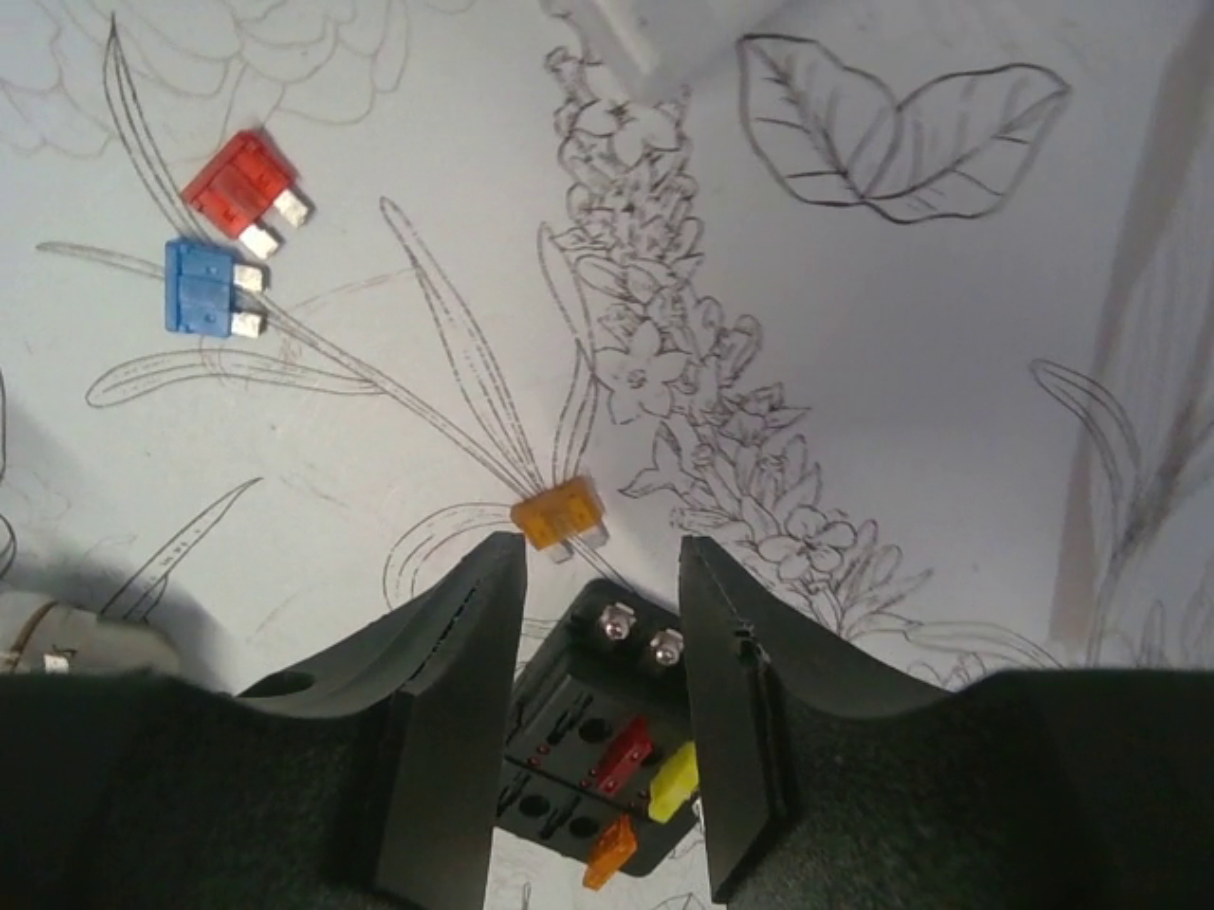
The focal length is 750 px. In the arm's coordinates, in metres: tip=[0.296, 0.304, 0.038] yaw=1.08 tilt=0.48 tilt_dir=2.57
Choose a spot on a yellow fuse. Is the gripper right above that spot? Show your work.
Yellow fuse: at (676, 782)
Spot straight below the gripper: (584, 484)
Gap right in the picture ≈ 0.022 m
Gap up in the picture ≈ -0.068 m
Picture right, in the arm's axes = (cos(yaw), sin(yaw)) = (cos(1.08), sin(1.08)) = (0.471, 0.882)
Picture up, in the arm's axes = (-sin(yaw), cos(yaw)) = (-0.882, 0.471)
Move = gap right × picture right + gap up × picture up = 0.022 × (0.471, 0.882) + (-0.068) × (-0.882, 0.471) = (0.070, -0.013) m
New position = tip + move = (0.296, 0.304) + (0.070, -0.013) = (0.366, 0.291) m
Length of the move = √(0.070² + (-0.013)²) = 0.071 m
Lined up (within 0.02 m)? 0.071 ≥ 0.02, so no
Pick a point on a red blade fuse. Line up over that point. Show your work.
Red blade fuse: at (247, 181)
Spot straight below the gripper: (584, 484)
Gap right in the picture ≈ -0.065 m
Gap up in the picture ≈ 0.068 m
Picture right, in the arm's axes = (cos(yaw), sin(yaw)) = (cos(1.08), sin(1.08)) = (0.471, 0.882)
Picture up, in the arm's axes = (-sin(yaw), cos(yaw)) = (-0.882, 0.471)
Move = gap right × picture right + gap up × picture up = -0.065 × (0.471, 0.882) + 0.068 × (-0.882, 0.471) = (-0.091, -0.025) m
New position = tip + move = (0.296, 0.304) + (-0.091, -0.025) = (0.205, 0.279) m
Length of the move = √((-0.091)² + (-0.025)²) = 0.094 m
Lined up already (within 0.02 m)? 0.094 ≥ 0.02, so no
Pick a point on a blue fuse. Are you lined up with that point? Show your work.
Blue fuse: at (203, 275)
Spot straight below the gripper: (584, 484)
Gap right in the picture ≈ -0.078 m
Gap up in the picture ≈ 0.050 m
Picture right, in the arm's axes = (cos(yaw), sin(yaw)) = (cos(1.08), sin(1.08)) = (0.471, 0.882)
Picture up, in the arm's axes = (-sin(yaw), cos(yaw)) = (-0.882, 0.471)
Move = gap right × picture right + gap up × picture up = -0.078 × (0.471, 0.882) + 0.050 × (-0.882, 0.471) = (-0.081, -0.045) m
New position = tip + move = (0.296, 0.304) + (-0.081, -0.045) = (0.215, 0.259) m
Length of the move = √((-0.081)² + (-0.045)²) = 0.093 m
Lined up (within 0.02 m)? 0.093 ≥ 0.02, so no
